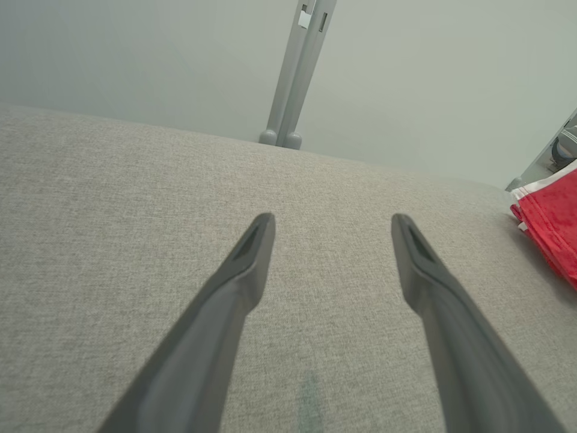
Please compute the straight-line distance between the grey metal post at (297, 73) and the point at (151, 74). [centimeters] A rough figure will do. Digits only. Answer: 27
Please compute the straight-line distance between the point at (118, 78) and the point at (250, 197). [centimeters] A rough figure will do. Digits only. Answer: 44
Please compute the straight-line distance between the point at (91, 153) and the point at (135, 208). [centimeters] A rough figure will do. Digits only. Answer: 8
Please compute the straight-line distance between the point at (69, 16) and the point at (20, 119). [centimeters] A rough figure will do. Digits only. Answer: 31
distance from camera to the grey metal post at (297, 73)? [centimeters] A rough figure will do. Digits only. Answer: 59
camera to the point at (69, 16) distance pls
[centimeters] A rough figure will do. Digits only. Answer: 45
